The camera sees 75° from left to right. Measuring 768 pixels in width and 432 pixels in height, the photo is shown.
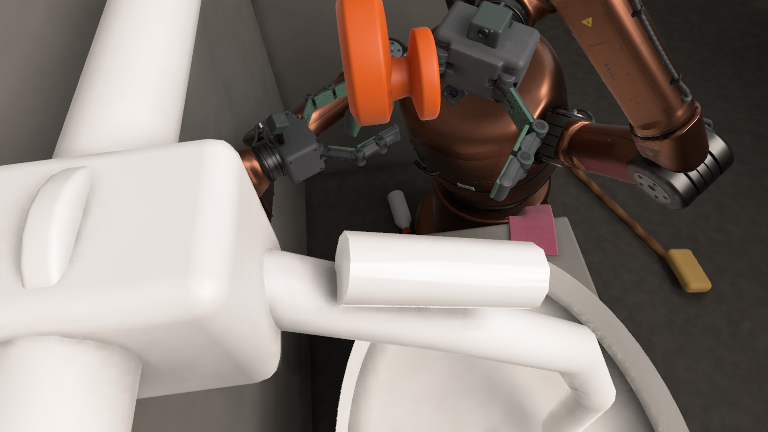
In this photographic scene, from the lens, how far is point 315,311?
350mm

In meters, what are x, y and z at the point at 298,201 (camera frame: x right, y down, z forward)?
(-0.343, -0.058, 2.024)

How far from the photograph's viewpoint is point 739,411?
63.92 inches

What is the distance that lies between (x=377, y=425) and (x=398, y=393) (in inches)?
2.92

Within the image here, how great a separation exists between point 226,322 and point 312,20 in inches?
61.91

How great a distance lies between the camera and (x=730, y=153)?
0.67m

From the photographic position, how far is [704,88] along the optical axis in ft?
8.04

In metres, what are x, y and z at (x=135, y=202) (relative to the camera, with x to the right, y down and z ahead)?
(-0.136, -0.007, 0.277)

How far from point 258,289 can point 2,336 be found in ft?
0.42

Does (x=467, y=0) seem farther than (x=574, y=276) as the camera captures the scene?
No

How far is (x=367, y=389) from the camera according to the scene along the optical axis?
1.03 m

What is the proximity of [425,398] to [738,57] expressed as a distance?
2.59 metres

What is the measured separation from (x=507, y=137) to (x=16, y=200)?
3.057 feet

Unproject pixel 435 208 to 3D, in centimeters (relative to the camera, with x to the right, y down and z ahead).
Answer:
(17.6, -2.6, 172.7)

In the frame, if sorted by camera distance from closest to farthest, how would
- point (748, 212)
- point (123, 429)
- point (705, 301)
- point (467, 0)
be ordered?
point (123, 429), point (467, 0), point (705, 301), point (748, 212)

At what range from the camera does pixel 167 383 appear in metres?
0.32

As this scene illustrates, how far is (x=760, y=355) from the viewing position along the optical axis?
1719 millimetres

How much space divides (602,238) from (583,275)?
0.95 metres

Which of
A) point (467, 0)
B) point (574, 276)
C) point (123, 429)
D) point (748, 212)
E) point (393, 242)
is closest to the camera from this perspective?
point (123, 429)

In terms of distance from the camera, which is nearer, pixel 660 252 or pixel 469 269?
pixel 469 269

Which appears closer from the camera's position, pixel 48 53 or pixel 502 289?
pixel 502 289

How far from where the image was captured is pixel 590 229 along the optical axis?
204.4 cm

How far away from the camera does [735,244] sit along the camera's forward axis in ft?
6.44
